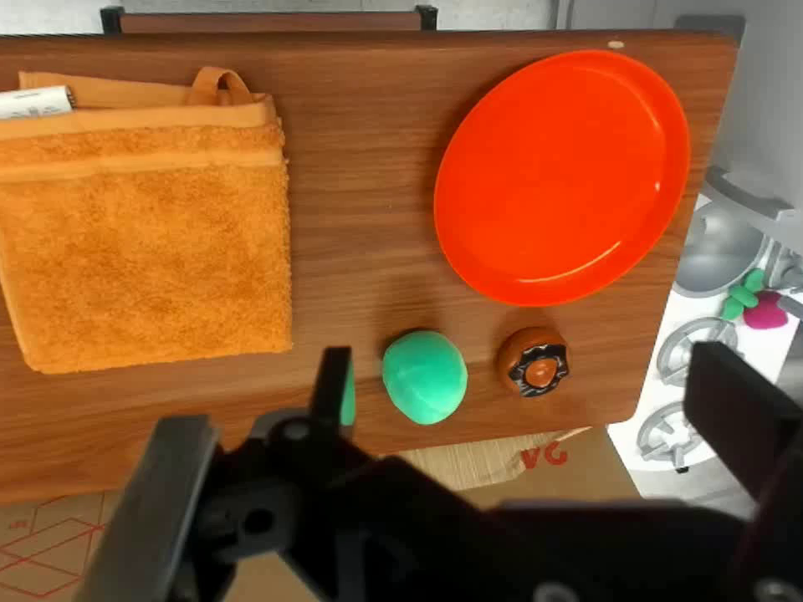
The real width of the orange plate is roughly 7.4 inches.
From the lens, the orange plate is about 17.3 inches away.
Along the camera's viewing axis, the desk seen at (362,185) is 16.2 inches out.
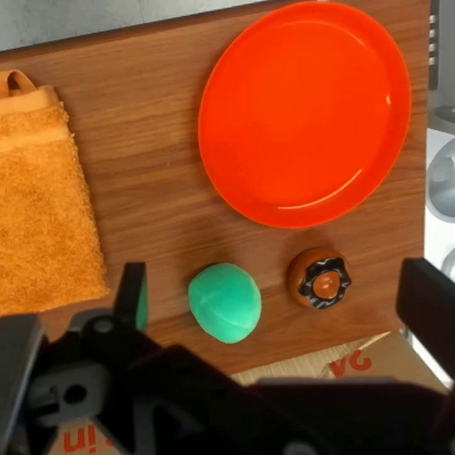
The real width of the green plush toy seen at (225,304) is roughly 2.4 inches.
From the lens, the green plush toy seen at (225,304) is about 15.5 inches away.
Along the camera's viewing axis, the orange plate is 15.7 inches out.
